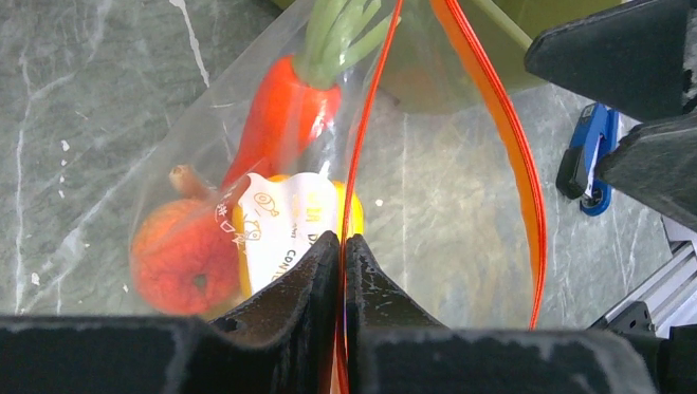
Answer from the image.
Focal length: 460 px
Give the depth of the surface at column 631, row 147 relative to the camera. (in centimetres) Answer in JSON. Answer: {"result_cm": 9.1}
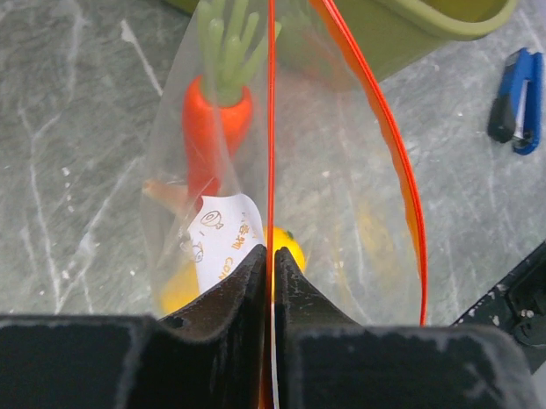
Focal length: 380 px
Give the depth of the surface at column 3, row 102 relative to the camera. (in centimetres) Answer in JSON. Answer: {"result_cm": 29.9}
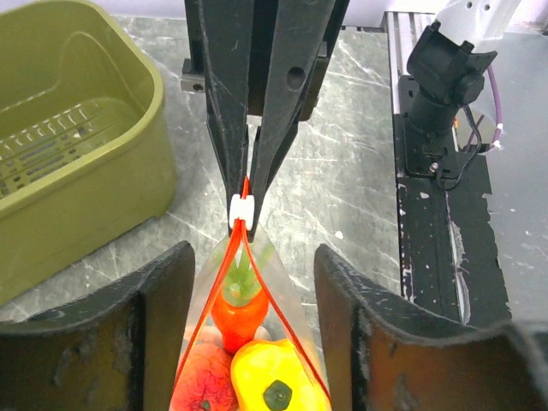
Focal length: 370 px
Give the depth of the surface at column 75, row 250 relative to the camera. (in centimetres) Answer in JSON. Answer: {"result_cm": 40.2}
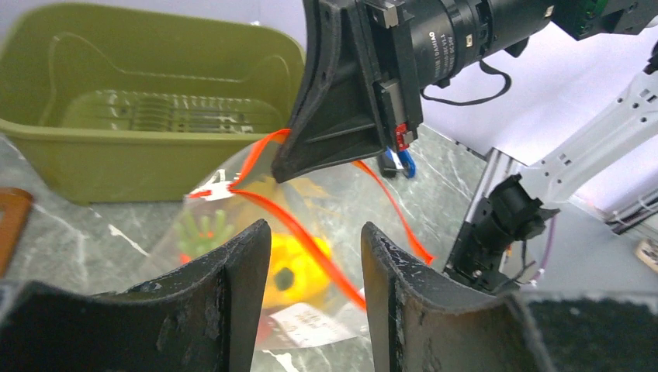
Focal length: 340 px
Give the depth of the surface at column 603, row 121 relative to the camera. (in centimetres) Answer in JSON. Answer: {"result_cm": 39.4}
